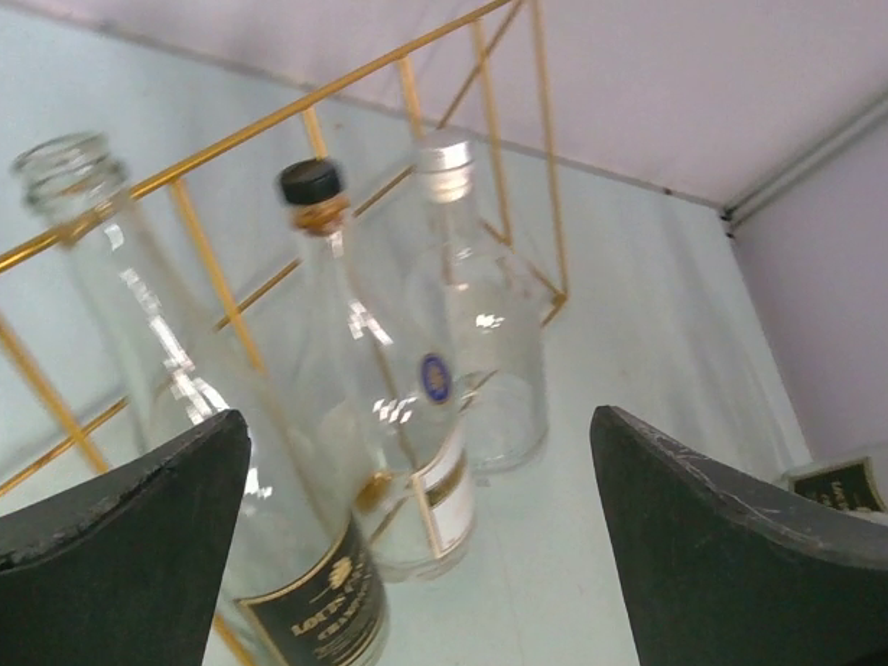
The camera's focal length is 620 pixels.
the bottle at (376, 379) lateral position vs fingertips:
2 cm left
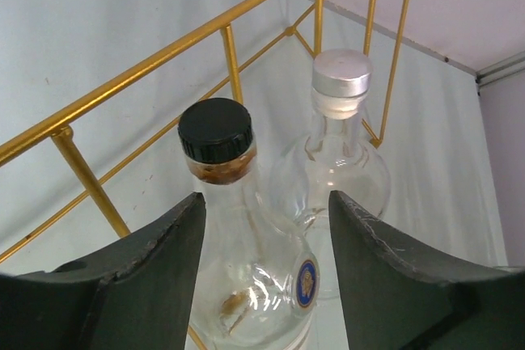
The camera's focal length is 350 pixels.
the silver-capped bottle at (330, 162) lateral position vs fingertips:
4 cm right
